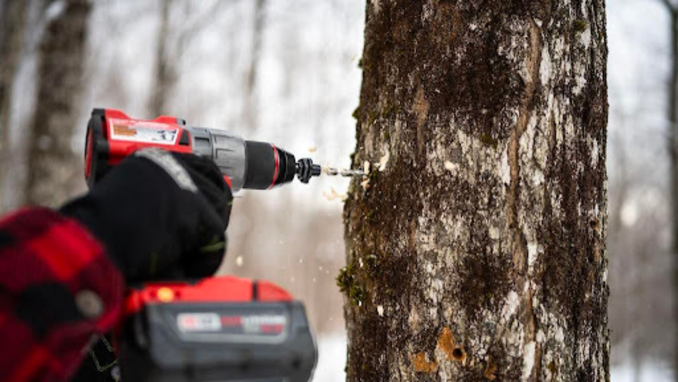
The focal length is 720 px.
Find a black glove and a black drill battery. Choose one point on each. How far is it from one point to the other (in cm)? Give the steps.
Black glove: pixel (159, 215), depth ≈ 49.8 cm
Black drill battery: pixel (215, 333), depth ≈ 49.6 cm
Gap in the image plane ≈ 9.1 cm
Depth gap = 49.8 - 49.6 = 0.2 cm
Straight-line distance = sqrt(gap in the image plane^2 + depth gap^2) = sqrt(9.1^2 + 0.2^2) = 9.1 cm
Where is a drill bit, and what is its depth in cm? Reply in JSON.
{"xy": [342, 172], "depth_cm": 72.9}
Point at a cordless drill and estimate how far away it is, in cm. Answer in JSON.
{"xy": [190, 139], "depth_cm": 62.4}
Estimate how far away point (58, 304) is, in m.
0.437
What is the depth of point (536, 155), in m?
0.638
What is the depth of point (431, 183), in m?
0.658
